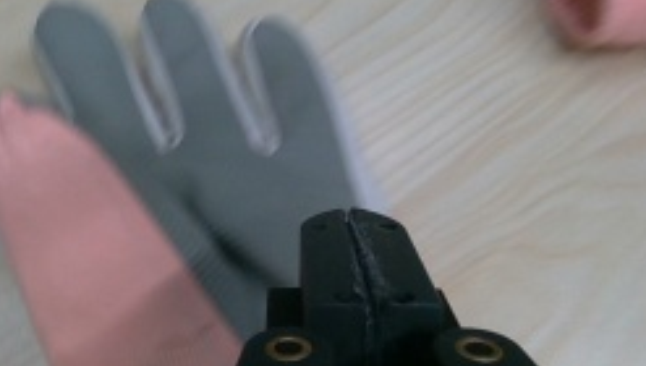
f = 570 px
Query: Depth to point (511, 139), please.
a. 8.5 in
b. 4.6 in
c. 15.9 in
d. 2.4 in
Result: a. 8.5 in
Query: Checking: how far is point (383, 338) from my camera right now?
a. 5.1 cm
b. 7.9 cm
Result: b. 7.9 cm
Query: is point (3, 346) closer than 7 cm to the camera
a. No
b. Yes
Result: a. No
